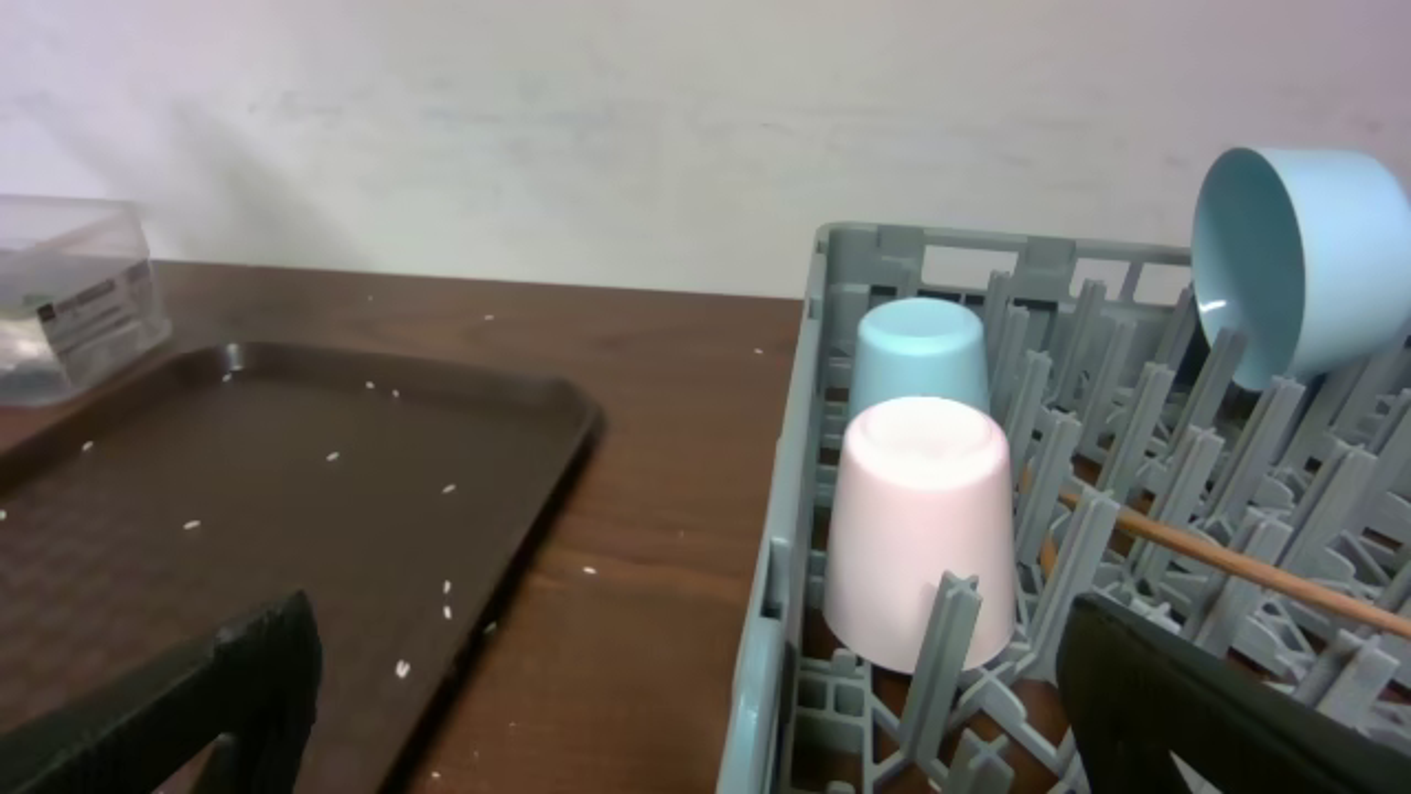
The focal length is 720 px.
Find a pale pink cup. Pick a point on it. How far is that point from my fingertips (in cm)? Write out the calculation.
Where the fingertips would meet: pixel (697, 656), depth ≈ 9.5 cm
Pale pink cup: pixel (922, 514), depth ≈ 23.5 cm
Ahead = object depth - fingertip depth = 23.5 - 9.5 = 14.0 cm
Right of the fingertips ≈ 7.4 cm
Down from the fingertips ≈ 0.5 cm
Distance = √(ahead² + right² + down²) = √(14.0² + 7.4² + 0.5²) = 15.8 cm
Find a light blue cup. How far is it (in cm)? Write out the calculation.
Location: (918, 360)
Opposite edges: (854, 361), (984, 352)
Size in the image = √((984 - 854)² + (361 - 352)²) = 130 px
Actual size ≈ 5.6 cm
Distance = focal length × actual size / size in the image = 720 × 5.6 / 130 = 31.0 cm
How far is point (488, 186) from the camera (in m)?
0.601
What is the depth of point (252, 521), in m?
0.357
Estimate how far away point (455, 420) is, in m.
0.440
